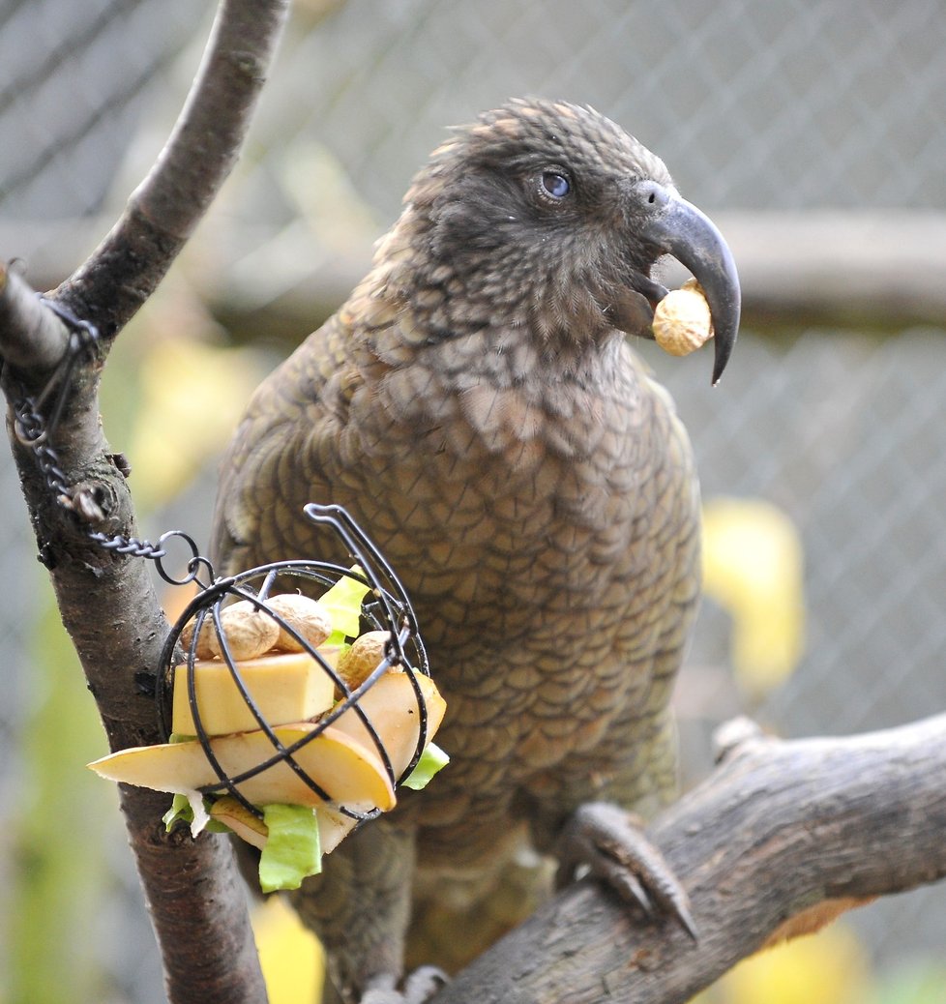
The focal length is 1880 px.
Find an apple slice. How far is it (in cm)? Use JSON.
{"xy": [266, 785], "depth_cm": 52.6}
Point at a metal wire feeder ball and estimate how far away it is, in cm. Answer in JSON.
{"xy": [258, 593], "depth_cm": 57.3}
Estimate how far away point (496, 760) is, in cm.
78.1
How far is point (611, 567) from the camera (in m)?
0.732
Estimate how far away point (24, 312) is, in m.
0.489
